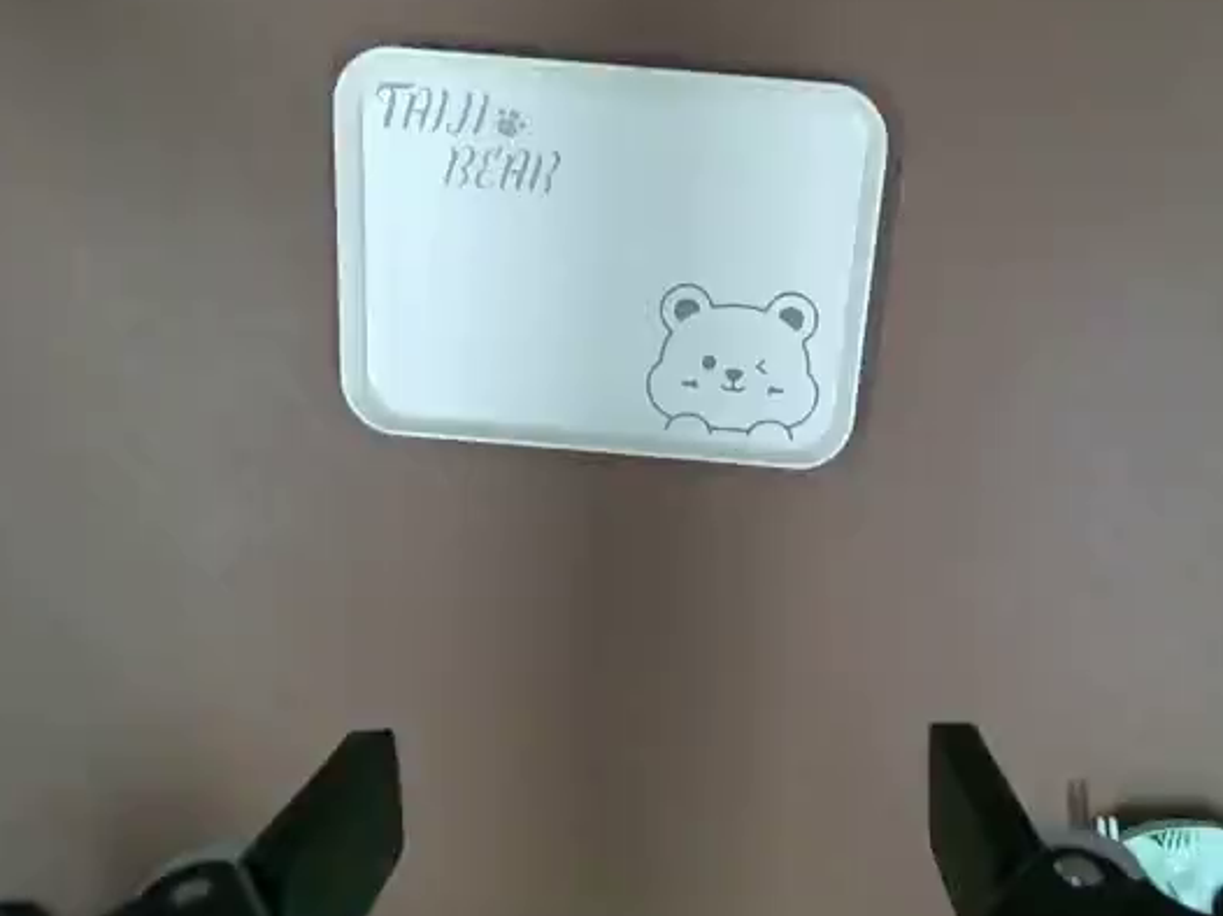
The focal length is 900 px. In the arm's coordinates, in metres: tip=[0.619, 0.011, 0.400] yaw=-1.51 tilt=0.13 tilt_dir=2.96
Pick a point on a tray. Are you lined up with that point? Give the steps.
Tray: at (533, 270)
Where the gripper would land: (729, 348)
Gap right in the picture: about -0.114 m
Gap up in the picture: about 0.046 m
Picture right, in the arm's axes = (cos(yaw), sin(yaw)) = (cos(-1.51), sin(-1.51)) = (0.061, -0.998)
Picture up, in the arm's axes = (-sin(yaw), cos(yaw)) = (0.998, 0.061)
Move = gap right * picture right + gap up * picture up = -0.114 * (0.061, -0.998) + 0.046 * (0.998, 0.061) = (0.039, 0.117) m
New position = tip + move = (0.619, 0.011) + (0.039, 0.117) = (0.658, 0.128) m
Distance to move = sqrt(0.039^2 + 0.117^2) = 0.123 m
Lined up (within 0.02 m)? 0.123 >= 0.02, so no
